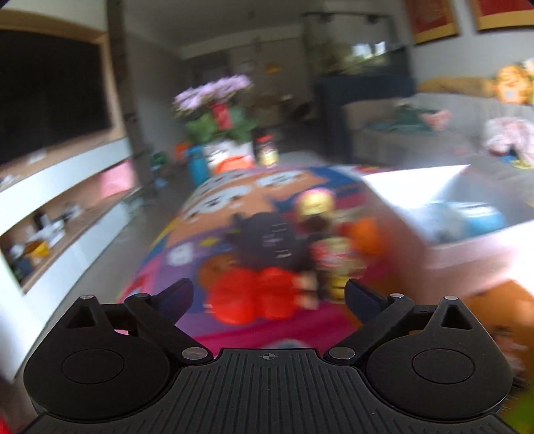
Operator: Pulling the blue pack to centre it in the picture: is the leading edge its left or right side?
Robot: left
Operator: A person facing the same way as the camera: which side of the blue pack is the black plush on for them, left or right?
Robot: left
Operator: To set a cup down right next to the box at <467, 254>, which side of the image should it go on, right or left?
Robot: right
